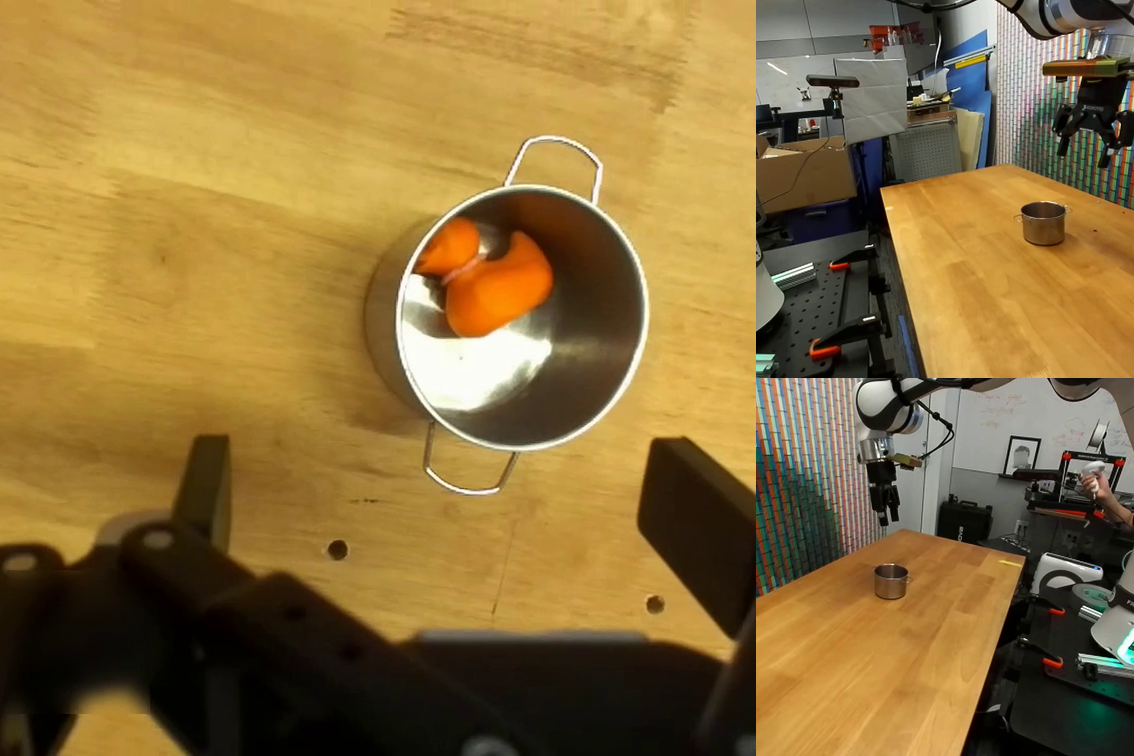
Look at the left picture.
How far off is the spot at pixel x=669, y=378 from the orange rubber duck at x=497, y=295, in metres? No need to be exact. Around 0.10 metres, point to point.
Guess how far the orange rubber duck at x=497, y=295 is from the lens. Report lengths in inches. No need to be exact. About 13 inches.
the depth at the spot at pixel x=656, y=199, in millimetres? Depth: 365 millimetres.
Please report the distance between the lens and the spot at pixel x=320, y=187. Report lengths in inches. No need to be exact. I'd say 13 inches.
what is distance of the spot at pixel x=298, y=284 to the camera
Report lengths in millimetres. That's 331 millimetres.
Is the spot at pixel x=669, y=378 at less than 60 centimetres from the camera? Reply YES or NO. YES
